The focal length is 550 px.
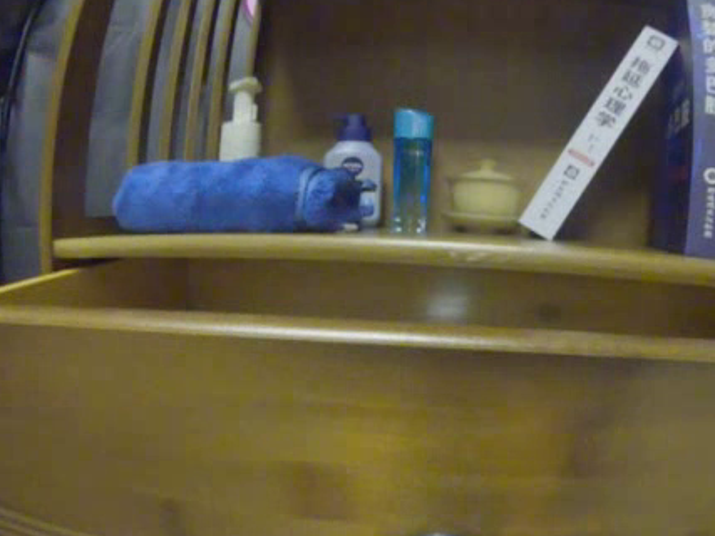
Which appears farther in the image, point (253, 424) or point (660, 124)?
point (660, 124)

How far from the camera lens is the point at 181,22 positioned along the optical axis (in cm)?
46.2

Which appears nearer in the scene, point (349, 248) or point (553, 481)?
point (553, 481)

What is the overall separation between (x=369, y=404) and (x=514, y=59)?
58.6cm

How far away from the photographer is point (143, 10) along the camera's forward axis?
0.68 m

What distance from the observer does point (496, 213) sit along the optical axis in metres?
0.51

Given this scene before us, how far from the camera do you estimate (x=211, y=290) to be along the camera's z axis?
0.44 metres

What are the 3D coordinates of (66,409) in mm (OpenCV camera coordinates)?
(-102, 49, 164)

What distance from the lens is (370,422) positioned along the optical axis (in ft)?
0.46

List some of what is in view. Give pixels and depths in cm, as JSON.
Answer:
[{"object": "counter", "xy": [461, 253], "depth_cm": 28.0}]

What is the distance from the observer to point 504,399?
0.13 m

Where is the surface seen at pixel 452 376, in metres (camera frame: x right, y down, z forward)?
(0.023, 0.030, 0.132)

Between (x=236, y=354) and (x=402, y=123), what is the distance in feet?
1.43

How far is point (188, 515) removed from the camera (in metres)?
0.16

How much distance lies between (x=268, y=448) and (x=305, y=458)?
0.01 meters

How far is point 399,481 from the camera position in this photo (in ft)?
0.45

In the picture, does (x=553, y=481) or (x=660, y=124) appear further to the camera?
(x=660, y=124)

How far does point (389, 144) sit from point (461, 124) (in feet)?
0.28
